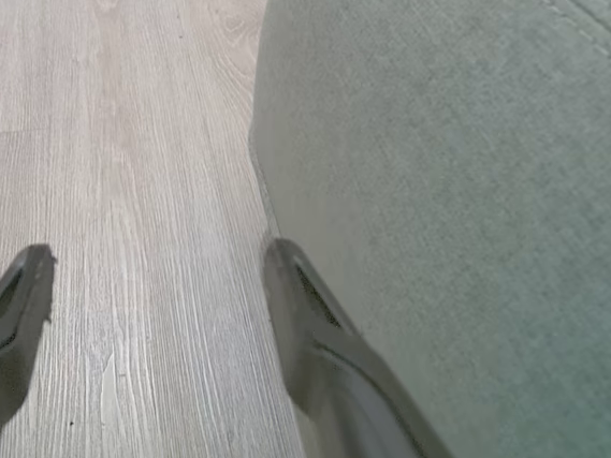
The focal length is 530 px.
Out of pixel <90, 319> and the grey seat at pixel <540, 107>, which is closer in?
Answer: The grey seat at pixel <540, 107> is closest.
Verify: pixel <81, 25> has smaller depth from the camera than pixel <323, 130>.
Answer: Nope
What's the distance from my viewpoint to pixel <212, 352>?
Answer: About 44.9 cm.
